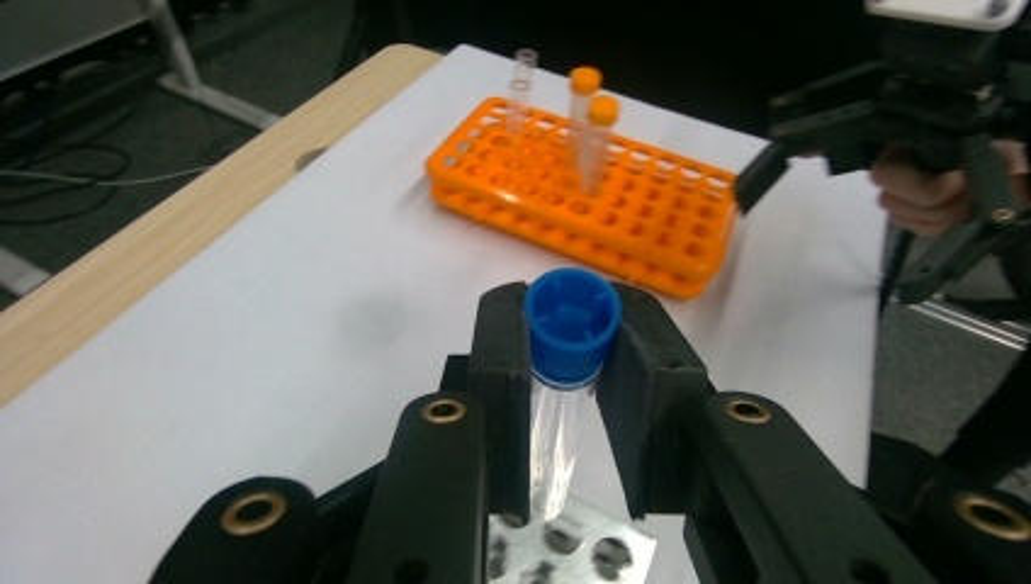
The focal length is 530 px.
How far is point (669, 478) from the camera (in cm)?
8.0
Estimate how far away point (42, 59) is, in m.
1.34
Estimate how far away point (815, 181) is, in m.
0.52
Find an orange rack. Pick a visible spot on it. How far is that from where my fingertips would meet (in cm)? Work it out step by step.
Where the fingertips would meet: pixel (564, 322), depth ~ 11.2 cm
Orange rack: pixel (645, 229), depth ~ 39.6 cm
Forward = object depth - fingertip depth = 39.6 - 11.2 = 28.4 cm
Right of the fingertips ~ 8.8 cm
Down from the fingertips ~ -5.3 cm
Total distance = sqrt(forward**2 + right**2 + down**2) = sqrt(28.4**2 + 8.8**2 + (-5.3)**2) = 30.2 cm
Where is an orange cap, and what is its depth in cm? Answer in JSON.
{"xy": [584, 76], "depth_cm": 36.6}
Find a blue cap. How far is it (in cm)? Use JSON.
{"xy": [570, 307], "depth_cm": 10.3}
